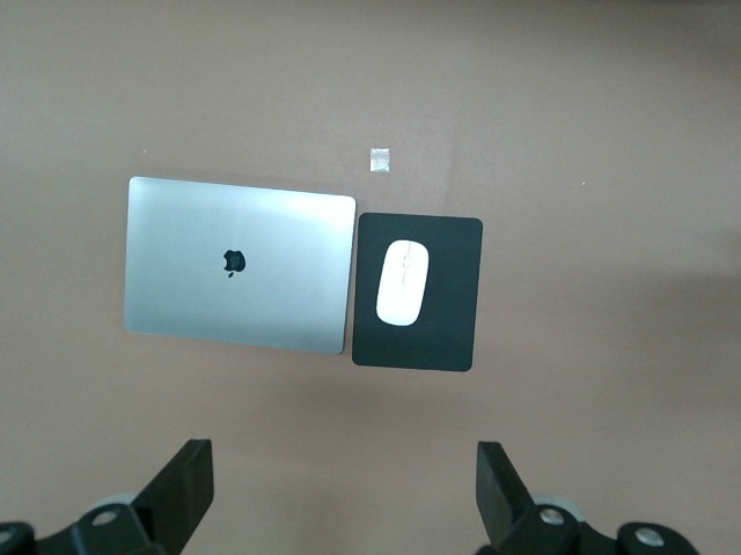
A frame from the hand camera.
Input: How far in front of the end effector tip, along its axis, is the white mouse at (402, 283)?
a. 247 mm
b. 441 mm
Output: b. 441 mm
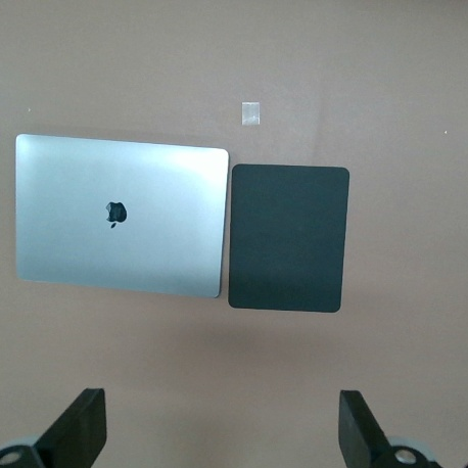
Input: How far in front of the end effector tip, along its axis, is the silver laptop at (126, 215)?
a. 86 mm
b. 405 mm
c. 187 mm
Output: b. 405 mm
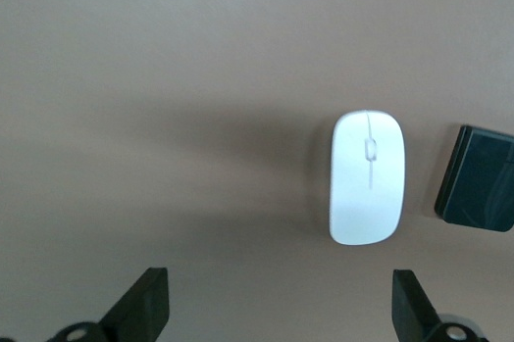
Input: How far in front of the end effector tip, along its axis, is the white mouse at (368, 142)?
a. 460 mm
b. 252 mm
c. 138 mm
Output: c. 138 mm
